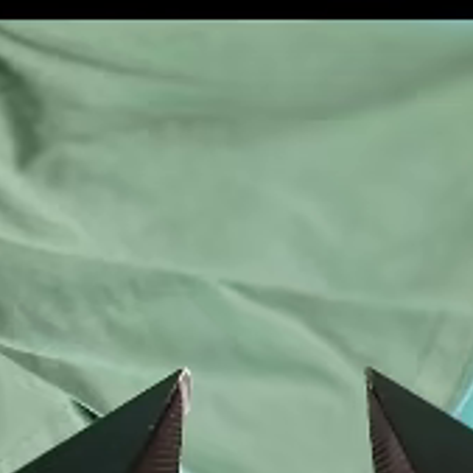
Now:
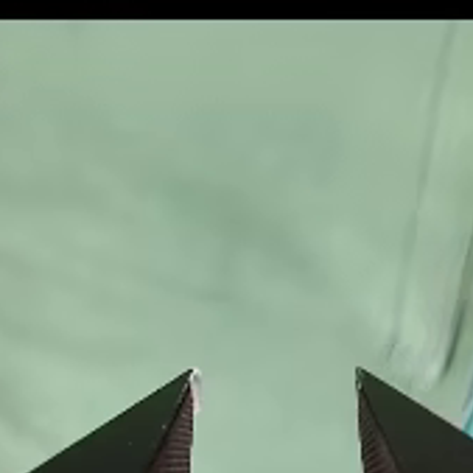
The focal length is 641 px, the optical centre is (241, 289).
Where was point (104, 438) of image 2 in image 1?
on the gripper
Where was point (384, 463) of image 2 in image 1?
on the gripper
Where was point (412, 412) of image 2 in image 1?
on the gripper
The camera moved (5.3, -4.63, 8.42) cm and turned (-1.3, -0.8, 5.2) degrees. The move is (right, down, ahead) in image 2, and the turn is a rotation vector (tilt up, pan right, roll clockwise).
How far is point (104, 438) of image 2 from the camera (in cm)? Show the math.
In image 1: it moves with the camera, so can't triangulate
Estimated depth: about 12.5 cm
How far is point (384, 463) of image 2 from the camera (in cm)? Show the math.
In image 1: it moves with the camera, so can't triangulate
Estimated depth: about 13.6 cm
